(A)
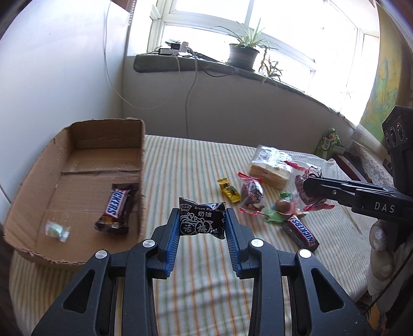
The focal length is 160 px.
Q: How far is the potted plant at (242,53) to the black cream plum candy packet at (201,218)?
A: Roughly 0.720 m
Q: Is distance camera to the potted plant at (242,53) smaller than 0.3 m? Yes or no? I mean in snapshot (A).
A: No
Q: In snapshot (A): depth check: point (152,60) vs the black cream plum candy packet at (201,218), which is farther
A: Point (152,60)
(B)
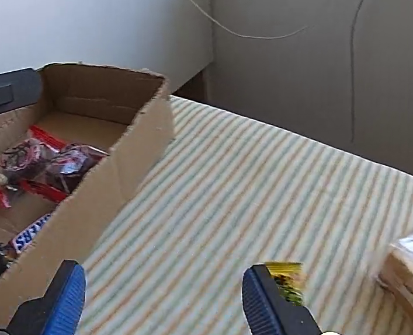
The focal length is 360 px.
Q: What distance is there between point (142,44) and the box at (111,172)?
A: Roughly 0.363 m
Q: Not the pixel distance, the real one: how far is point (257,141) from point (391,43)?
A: Roughly 0.377 m
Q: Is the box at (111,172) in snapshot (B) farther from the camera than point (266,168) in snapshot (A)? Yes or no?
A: No
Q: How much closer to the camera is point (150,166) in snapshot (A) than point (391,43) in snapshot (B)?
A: 0.248 m
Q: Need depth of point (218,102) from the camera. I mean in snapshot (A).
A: Roughly 0.656 m
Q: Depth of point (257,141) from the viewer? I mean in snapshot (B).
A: Roughly 0.333 m
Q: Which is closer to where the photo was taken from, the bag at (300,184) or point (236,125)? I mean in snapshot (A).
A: The bag at (300,184)
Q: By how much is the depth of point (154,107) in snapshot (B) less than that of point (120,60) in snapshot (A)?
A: 0.178 m
